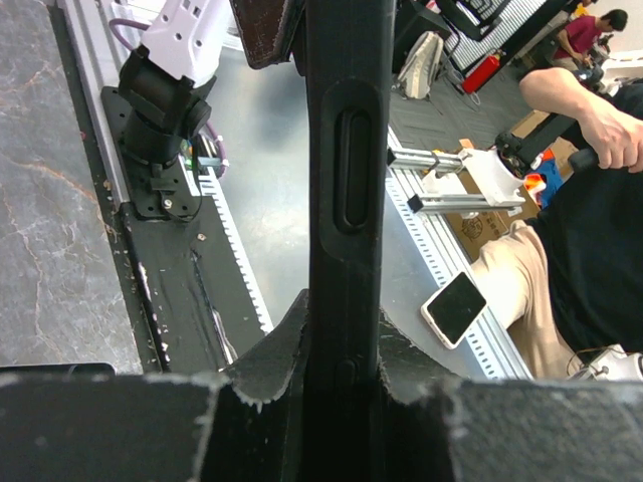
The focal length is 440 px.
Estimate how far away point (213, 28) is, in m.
0.400
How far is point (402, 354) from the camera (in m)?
0.089
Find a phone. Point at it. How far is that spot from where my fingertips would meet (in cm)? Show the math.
Where the fingertips would meet: pixel (337, 296), depth ~ 14.9 cm
Phone: pixel (455, 305), depth ~ 71.7 cm
Ahead = object depth - fingertip depth = 71.7 - 14.9 = 56.8 cm
Right of the fingertips ~ 18.9 cm
Down from the fingertips ~ 8.7 cm
Distance = sqrt(ahead**2 + right**2 + down**2) = sqrt(56.8**2 + 18.9**2 + 8.7**2) = 60.5 cm
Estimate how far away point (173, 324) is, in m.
0.443
